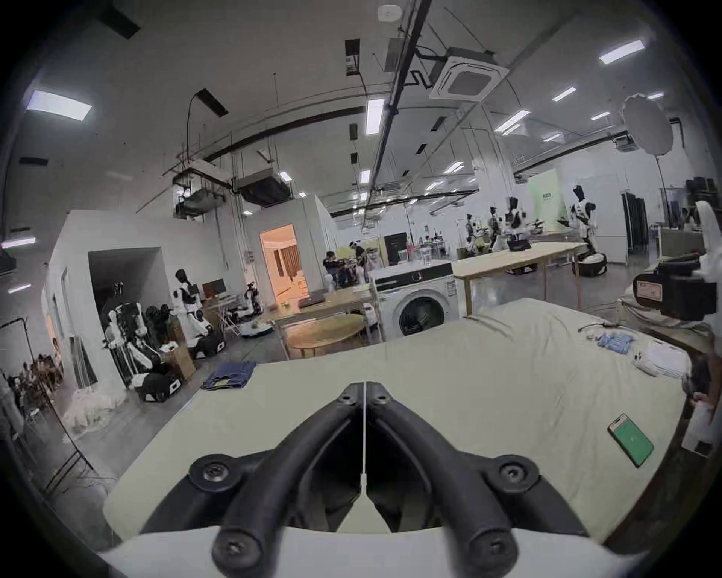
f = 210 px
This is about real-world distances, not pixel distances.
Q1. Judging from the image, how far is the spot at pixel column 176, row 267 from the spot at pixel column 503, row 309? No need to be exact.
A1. 5.6 m

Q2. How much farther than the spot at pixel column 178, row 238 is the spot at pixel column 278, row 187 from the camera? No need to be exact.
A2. 1.1 m

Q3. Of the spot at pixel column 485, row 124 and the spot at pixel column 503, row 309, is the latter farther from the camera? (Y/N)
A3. N

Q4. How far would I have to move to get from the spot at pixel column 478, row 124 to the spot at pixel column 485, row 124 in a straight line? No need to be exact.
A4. 0.2 m

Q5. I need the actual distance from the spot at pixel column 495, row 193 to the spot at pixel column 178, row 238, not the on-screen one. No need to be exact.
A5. 8.5 m

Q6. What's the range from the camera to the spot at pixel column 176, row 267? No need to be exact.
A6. 3.6 m

